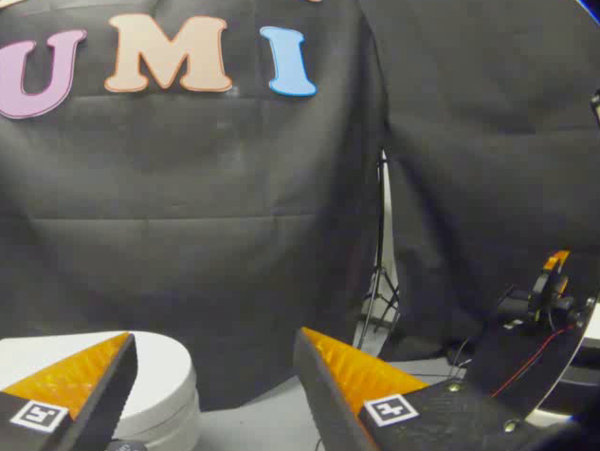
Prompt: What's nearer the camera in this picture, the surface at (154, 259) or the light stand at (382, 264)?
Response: surface at (154, 259)

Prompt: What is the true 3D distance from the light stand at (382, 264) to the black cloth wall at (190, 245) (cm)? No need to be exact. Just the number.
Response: 76

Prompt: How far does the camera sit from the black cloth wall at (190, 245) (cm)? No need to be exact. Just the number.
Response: 77

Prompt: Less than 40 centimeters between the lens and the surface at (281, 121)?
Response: No

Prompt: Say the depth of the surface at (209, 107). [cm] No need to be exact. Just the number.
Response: 80

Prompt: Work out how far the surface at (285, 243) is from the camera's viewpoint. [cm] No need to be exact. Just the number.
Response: 87

